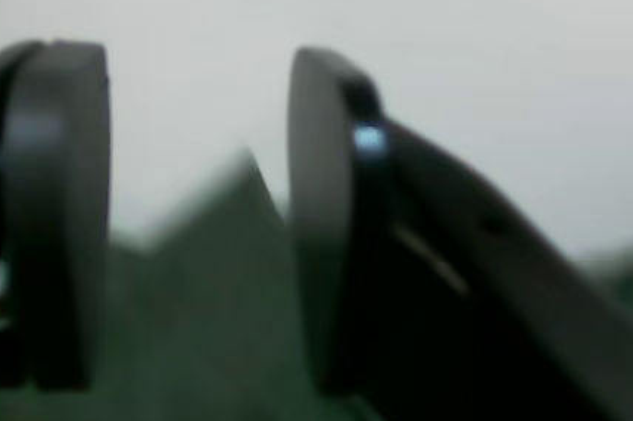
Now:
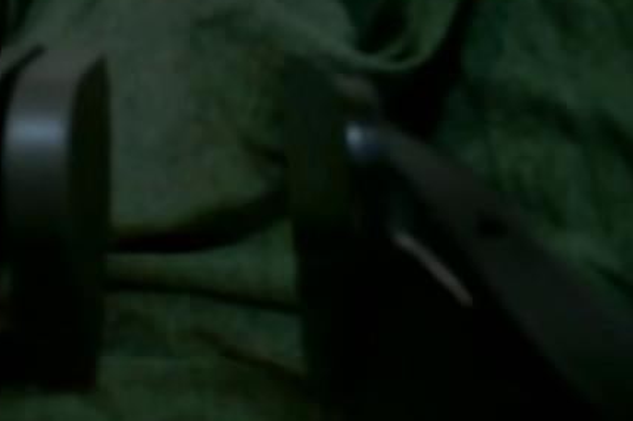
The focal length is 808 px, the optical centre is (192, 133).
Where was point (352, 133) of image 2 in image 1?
on the gripper
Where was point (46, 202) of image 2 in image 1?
on the gripper
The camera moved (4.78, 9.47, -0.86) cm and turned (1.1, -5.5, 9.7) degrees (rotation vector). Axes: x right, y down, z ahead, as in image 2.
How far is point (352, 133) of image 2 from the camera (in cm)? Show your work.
Match in image 1: it moves with the camera, so can't triangulate
Estimated depth: about 9.1 cm
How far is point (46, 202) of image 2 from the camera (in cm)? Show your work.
Match in image 1: it moves with the camera, so can't triangulate
Estimated depth: about 8.6 cm
